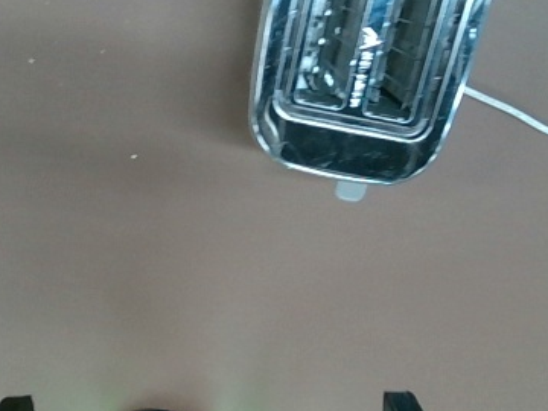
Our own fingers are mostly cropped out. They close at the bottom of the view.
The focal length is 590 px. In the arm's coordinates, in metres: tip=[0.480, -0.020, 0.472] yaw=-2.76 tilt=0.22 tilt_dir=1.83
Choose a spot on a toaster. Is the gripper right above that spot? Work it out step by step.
Toaster: pixel (384, 6)
Going straight down, the gripper lands at: (245, 99)
Error right in the picture ≈ 0.101 m
Error up in the picture ≈ 0.097 m
Picture right, in the arm's axes = (cos(yaw), sin(yaw)) = (cos(-2.76), sin(-2.76)) = (-0.928, -0.372)
Picture up, in the arm's axes = (-sin(yaw), cos(yaw)) = (0.372, -0.928)
Move = error right × picture right + error up × picture up = 0.101 × (-0.928, -0.372) + 0.097 × (0.372, -0.928) = (-0.058, -0.128) m
New position = tip + move = (0.480, -0.020) + (-0.058, -0.128) = (0.422, -0.148) m
Length of the move = √((-0.058)² + (-0.128)²) = 0.141 m
Lined up (within 0.02 m)? 0.141 ≥ 0.02, so no
